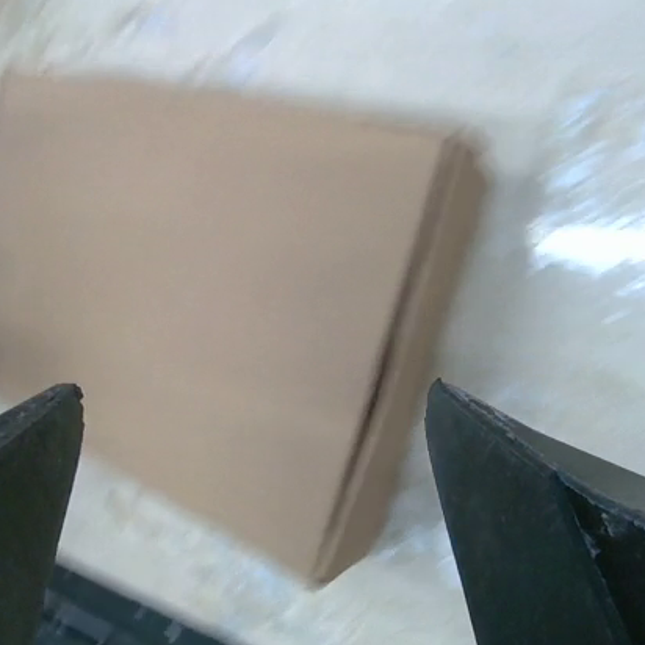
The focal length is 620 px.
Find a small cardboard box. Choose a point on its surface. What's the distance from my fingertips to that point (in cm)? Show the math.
Where the fingertips would meet: pixel (250, 395), depth ≈ 14.9 cm
Small cardboard box: pixel (232, 263), depth ≈ 26.3 cm
Forward = object depth - fingertip depth = 26.3 - 14.9 = 11.4 cm
Right of the fingertips ≈ -0.9 cm
Down from the fingertips ≈ -4.2 cm
Distance = √(forward² + right² + down²) = √(11.4² + (-0.9)² + (-4.2)²) = 12.2 cm
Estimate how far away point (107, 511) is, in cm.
38.1
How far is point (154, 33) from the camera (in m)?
0.369
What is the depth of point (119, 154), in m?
0.295
